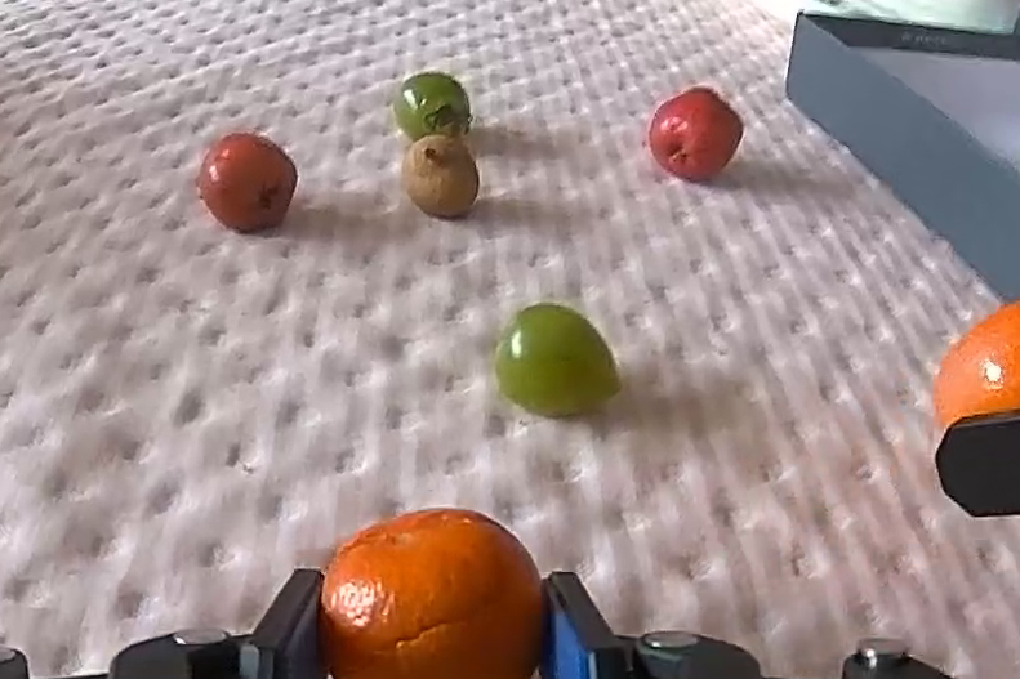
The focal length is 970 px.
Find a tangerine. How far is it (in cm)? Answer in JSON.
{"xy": [435, 599], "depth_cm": 13.3}
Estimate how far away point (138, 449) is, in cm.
22.4
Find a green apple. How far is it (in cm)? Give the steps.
Pixel: (556, 367)
Edge pixels: (537, 304), (568, 415)
Size in pixels = √((568 − 537)² + (415 − 304)²) = 115 px
Physical size ≈ 2.8 cm
Distance from the camera = focal length × physical size / size in pixels = 970 × 2.8 / 115 = 23.6 cm
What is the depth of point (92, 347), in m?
0.25
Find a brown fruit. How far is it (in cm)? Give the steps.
Pixel: (441, 175)
Edge pixels: (441, 133), (441, 217)
Size in pixels = 217 − 133 = 84 px
Physical size ≈ 2.7 cm
Distance from the camera = focal length × physical size / size in pixels = 970 × 2.7 / 84 = 31.2 cm
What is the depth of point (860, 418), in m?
0.24
